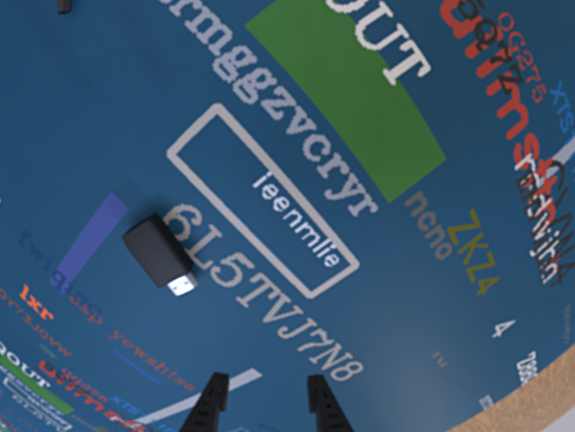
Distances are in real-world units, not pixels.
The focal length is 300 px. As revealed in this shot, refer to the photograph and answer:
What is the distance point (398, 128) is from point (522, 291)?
15.6 centimetres

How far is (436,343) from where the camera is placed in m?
0.182

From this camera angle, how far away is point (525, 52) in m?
0.108

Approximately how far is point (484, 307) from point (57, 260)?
28.1 centimetres

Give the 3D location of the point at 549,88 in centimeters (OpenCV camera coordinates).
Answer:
(14.5, -7.3, 11.4)

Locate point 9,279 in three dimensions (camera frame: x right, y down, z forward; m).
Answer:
(-0.208, 0.045, 0.155)

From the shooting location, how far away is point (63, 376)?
0.199 m

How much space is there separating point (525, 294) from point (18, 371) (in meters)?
0.479

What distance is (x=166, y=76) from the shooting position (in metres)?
0.114

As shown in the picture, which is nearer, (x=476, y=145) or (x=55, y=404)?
(x=476, y=145)

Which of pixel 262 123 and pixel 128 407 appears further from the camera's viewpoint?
pixel 128 407

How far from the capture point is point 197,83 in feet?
0.383

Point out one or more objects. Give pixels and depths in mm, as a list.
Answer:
- plug [160, 254]: 136 mm

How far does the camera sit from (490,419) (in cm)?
166.4

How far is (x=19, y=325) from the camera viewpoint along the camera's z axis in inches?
6.87

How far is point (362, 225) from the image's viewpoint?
14.5 cm

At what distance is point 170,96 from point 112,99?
0.029 m
